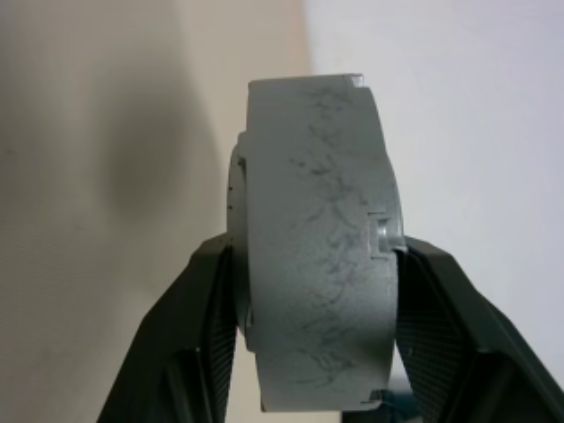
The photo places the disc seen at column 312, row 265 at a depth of 0.07 m.
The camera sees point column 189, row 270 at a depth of 0.08 m.
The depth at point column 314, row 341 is 0.07 m.
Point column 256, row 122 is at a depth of 0.08 m.
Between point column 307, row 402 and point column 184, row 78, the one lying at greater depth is point column 184, row 78.
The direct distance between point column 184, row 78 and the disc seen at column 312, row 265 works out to 0.16 m.
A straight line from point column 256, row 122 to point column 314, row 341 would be 0.05 m long.
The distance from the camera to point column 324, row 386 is 0.08 m.
